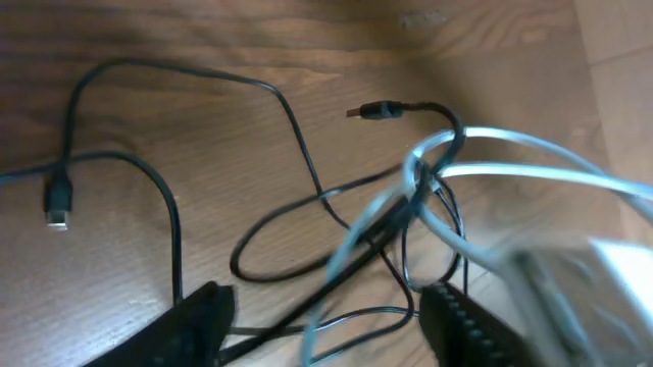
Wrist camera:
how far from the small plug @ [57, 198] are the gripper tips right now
Looks like 0.157 m.
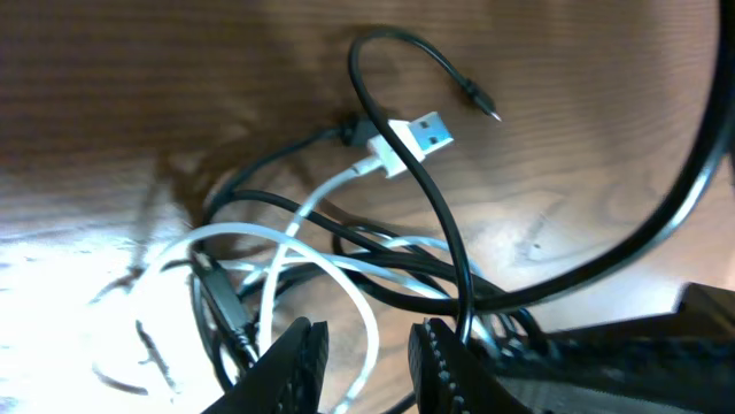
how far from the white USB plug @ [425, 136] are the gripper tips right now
Looks like 0.107 m.
